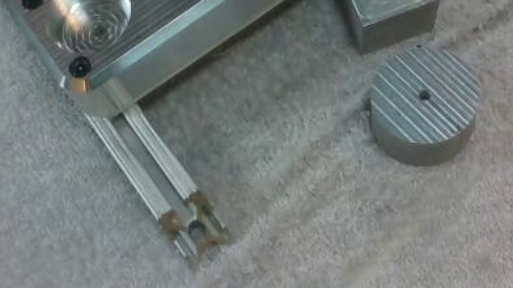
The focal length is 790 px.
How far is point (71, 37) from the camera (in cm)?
37.3
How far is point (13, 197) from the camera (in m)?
0.409
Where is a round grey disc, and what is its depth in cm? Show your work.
Location: (427, 93)
Endpoints: (409, 162), (437, 49)
Apparent span = √((437 - 409)² + (162 - 49)²) = 116 px
Actual span ≈ 5.5 cm
Depth = focal length × actual span / apparent span = 790 × 5.5 / 116 = 37.5 cm
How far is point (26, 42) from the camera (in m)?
0.439
